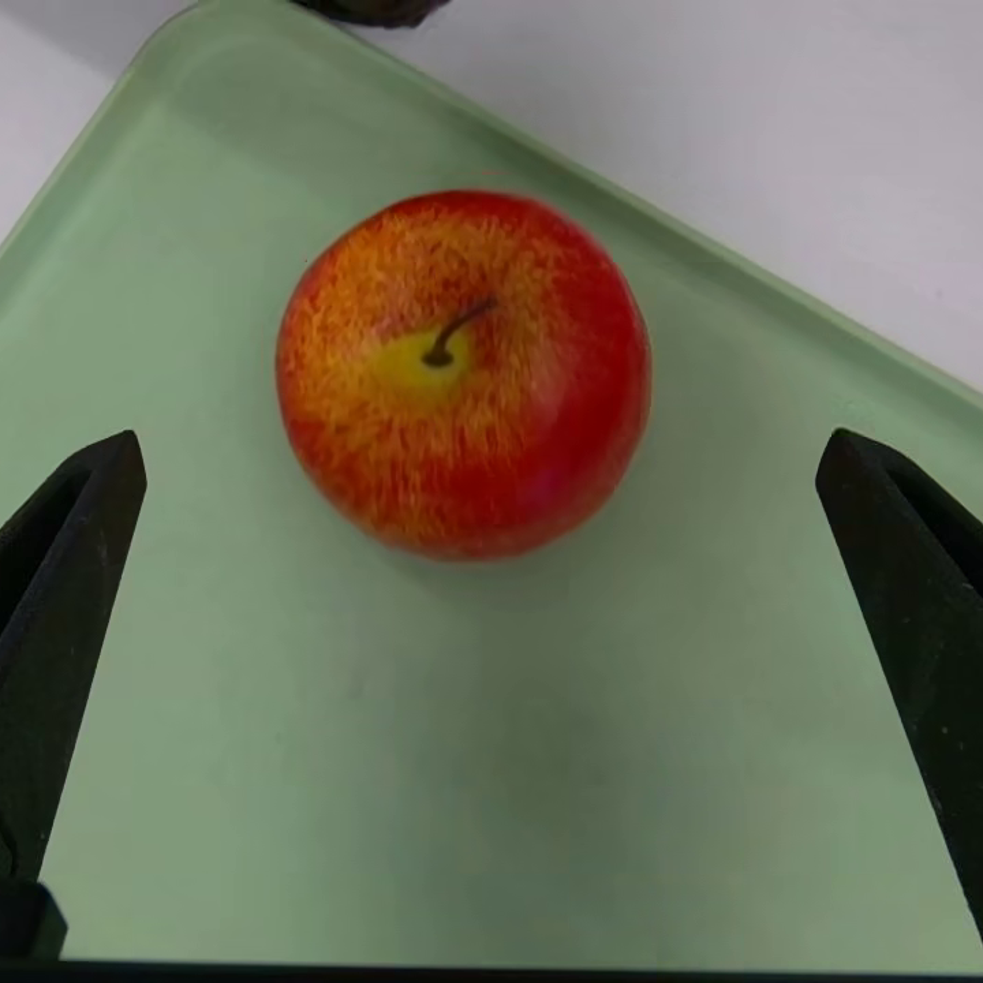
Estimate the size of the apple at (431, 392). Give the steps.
Physical size ≈ 7.2 cm
Opposite edges: (298, 459), (630, 293)
Size in pixels = √((630 - 298)² + (459 - 293)²) = 371 px
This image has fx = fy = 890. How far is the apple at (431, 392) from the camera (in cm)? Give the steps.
Depth = focal length × physical size / size in pixels = 890 × 7.2 / 371 = 17.3 cm
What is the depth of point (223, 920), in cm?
23.0
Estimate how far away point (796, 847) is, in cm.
20.4
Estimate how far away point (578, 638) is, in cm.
22.1
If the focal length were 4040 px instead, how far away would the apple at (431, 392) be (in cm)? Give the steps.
Depth = focal length × physical size / size in pixels = 4040 × 7.2 / 371 = 78.4 cm
